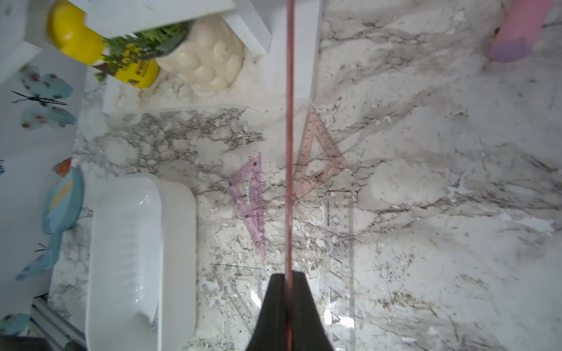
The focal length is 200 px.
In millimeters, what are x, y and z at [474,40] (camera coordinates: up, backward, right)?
(120, -189, 185)

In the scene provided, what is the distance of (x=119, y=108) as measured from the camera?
15.69 inches

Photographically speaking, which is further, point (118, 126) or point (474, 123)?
point (118, 126)

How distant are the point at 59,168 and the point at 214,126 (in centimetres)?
52.8

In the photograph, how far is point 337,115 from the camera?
0.766ft

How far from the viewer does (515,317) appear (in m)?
0.159

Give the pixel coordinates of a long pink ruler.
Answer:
(289, 136)

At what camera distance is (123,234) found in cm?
32.7

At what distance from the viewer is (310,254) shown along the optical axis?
0.756 feet

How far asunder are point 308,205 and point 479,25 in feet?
0.773

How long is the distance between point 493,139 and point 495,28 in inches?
3.89

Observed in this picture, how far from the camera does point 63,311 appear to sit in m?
0.427

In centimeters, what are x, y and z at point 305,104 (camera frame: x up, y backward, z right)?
(8.3, -25.1, 2.9)

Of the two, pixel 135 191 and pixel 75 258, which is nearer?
pixel 135 191

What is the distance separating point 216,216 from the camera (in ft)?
0.957

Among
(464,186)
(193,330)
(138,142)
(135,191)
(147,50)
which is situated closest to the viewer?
(464,186)

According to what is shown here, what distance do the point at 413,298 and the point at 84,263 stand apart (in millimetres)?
594

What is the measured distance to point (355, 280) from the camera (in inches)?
8.22
